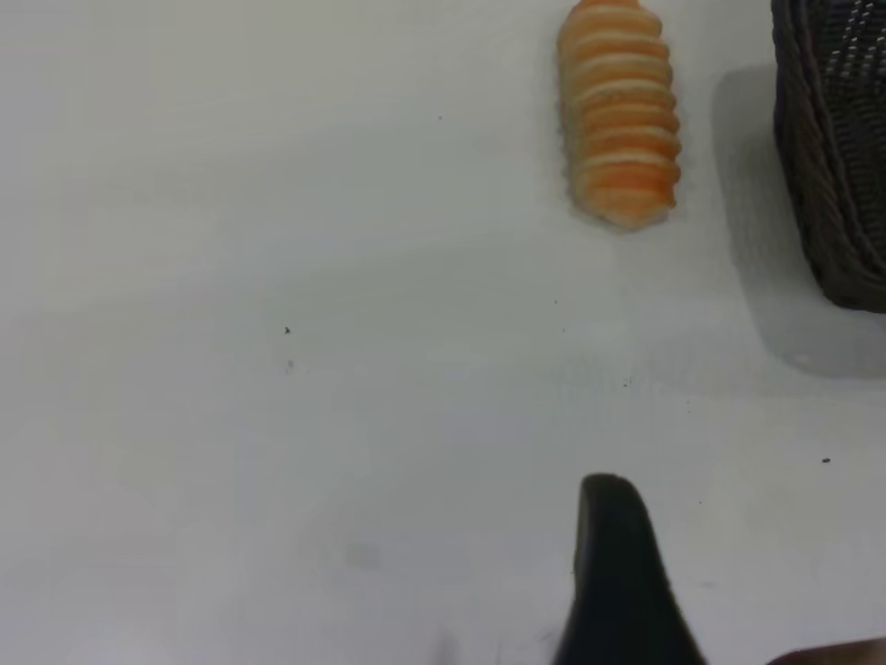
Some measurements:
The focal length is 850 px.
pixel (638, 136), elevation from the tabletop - 0.040 m
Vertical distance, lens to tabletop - 0.450 m
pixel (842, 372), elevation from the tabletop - 0.000 m
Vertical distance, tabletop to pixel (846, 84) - 0.018 m
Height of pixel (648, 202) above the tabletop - 0.030 m
